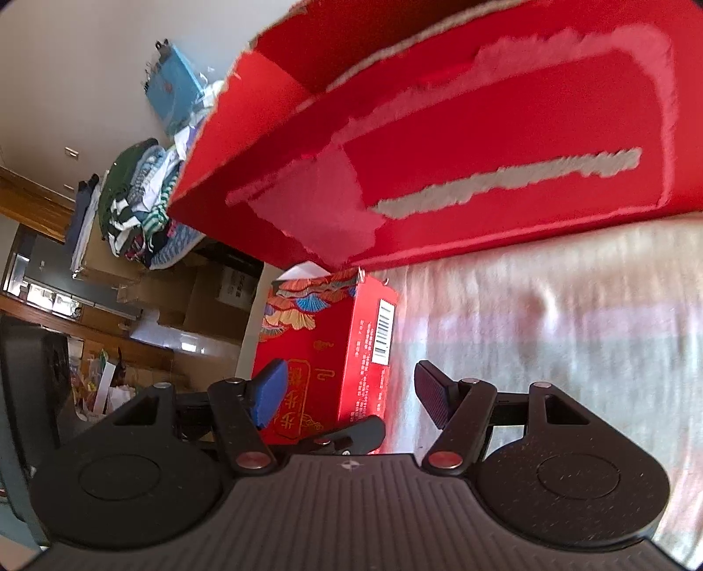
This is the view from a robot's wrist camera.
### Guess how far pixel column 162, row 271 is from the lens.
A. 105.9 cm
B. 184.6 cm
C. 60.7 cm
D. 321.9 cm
A

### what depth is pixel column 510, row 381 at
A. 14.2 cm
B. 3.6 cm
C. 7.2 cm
A

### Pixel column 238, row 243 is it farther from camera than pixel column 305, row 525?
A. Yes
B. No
A

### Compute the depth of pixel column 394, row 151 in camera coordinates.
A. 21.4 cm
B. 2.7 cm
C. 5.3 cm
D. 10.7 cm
D

